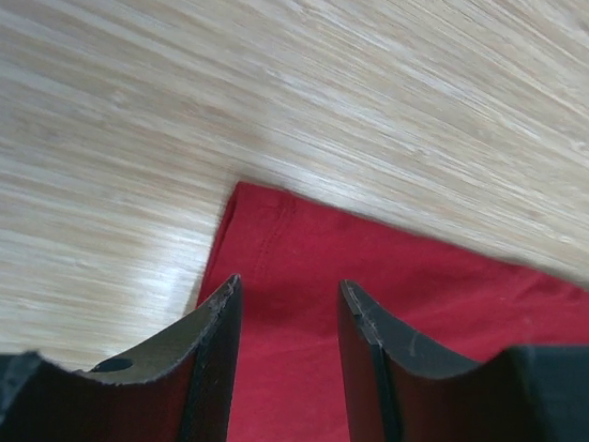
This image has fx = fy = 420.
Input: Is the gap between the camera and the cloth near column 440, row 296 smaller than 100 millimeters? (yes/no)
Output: No
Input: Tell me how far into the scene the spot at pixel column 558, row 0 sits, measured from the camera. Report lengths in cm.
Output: 20.4 centimeters.
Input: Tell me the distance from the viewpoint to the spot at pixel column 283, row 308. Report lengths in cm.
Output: About 21.3 centimeters from the camera.
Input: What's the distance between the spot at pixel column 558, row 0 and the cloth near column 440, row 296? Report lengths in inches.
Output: About 6.3 inches.
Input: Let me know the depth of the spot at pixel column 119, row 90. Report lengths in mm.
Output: It's 163 millimeters away.
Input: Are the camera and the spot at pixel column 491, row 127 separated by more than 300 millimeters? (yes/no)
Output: No
